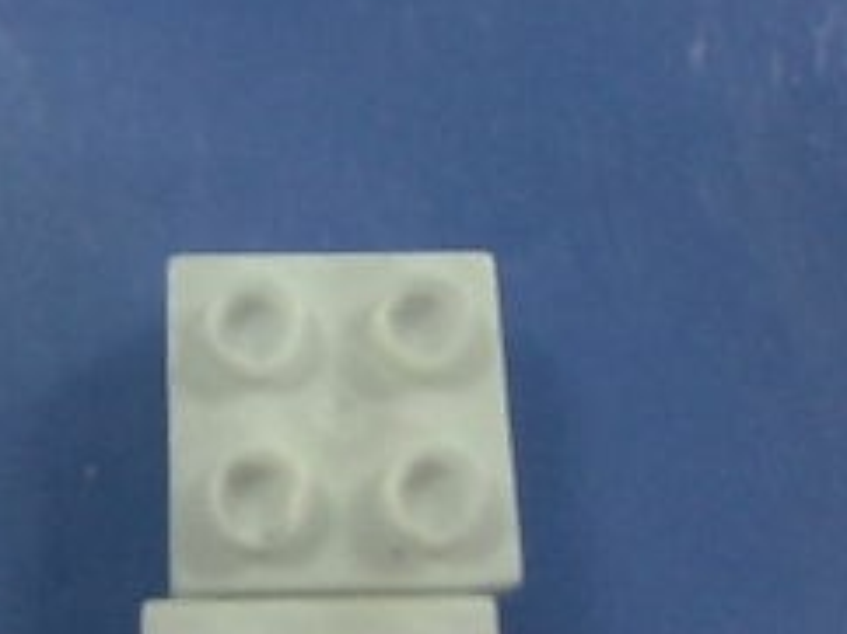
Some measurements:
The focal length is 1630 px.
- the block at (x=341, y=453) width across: 3cm
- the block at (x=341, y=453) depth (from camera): 15cm
